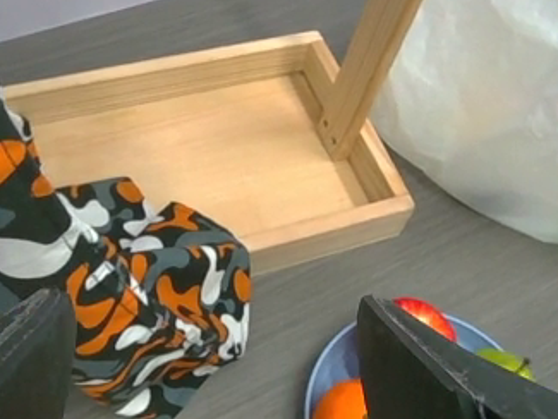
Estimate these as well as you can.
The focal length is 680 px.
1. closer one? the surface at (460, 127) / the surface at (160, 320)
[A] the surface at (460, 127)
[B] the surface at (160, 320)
B
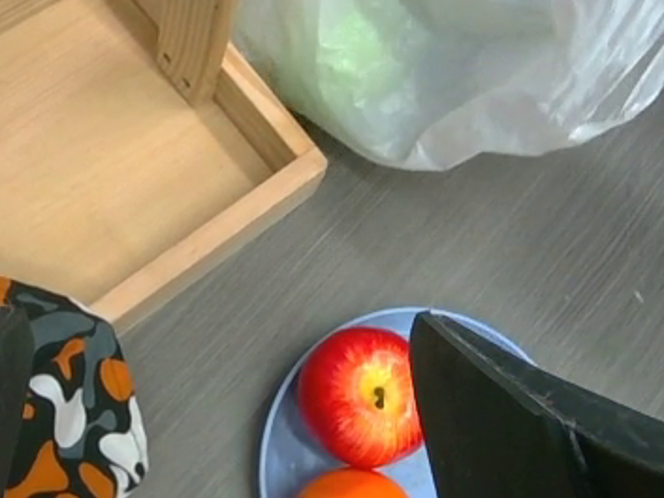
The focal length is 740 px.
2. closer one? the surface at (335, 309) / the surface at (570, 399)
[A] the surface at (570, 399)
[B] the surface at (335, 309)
A
